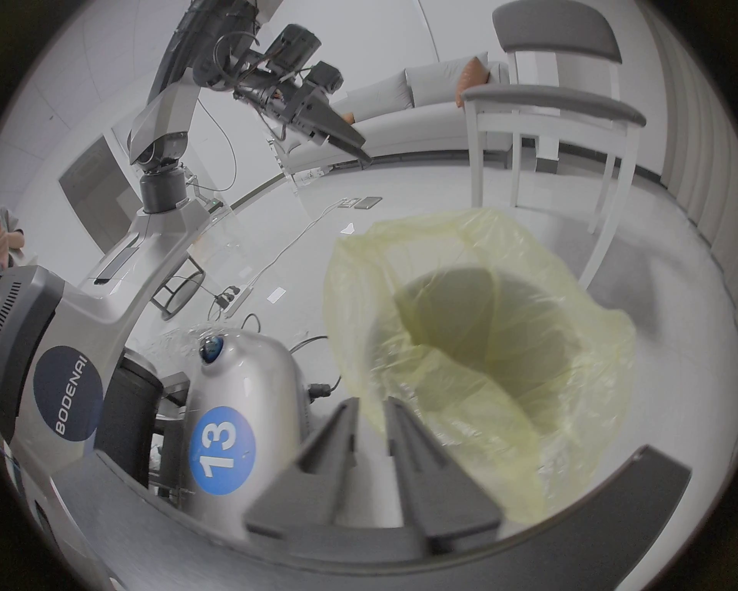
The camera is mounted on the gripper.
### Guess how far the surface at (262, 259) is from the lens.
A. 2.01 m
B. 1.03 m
B. 1.03 m

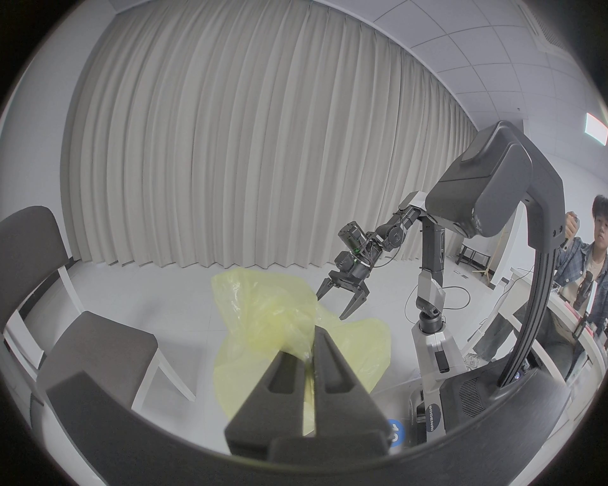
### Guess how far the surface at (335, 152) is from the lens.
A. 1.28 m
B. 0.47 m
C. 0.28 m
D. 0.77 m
A. 1.28 m

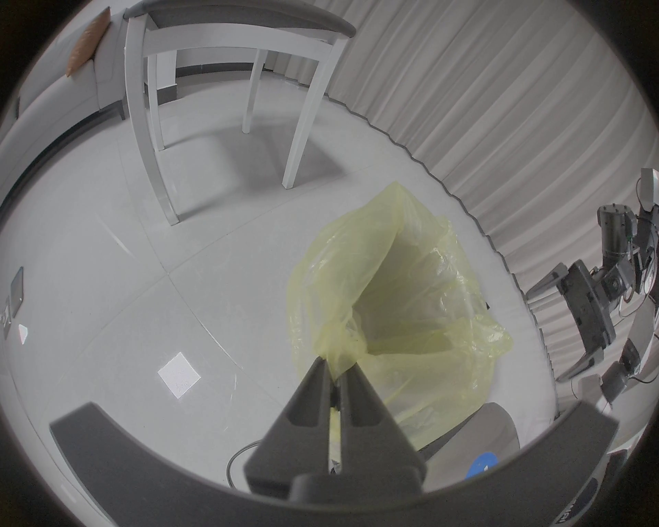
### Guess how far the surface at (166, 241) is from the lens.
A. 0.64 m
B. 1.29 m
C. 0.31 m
C. 0.31 m

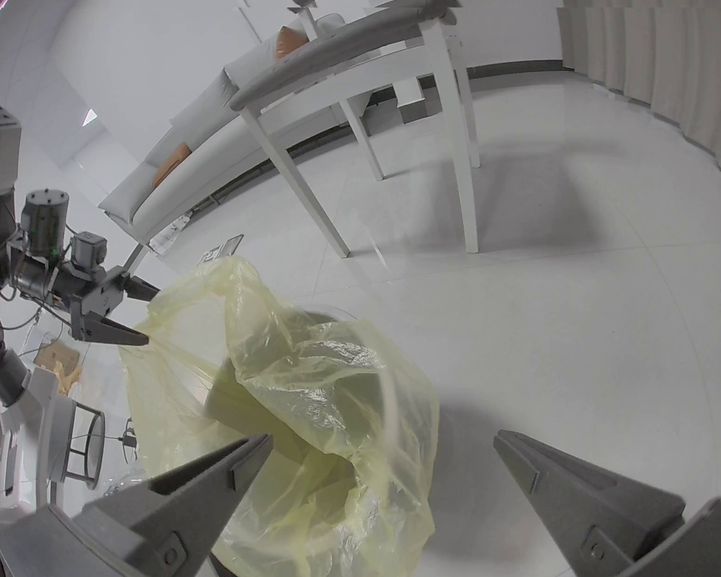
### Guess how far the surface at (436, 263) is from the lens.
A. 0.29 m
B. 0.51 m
B. 0.51 m

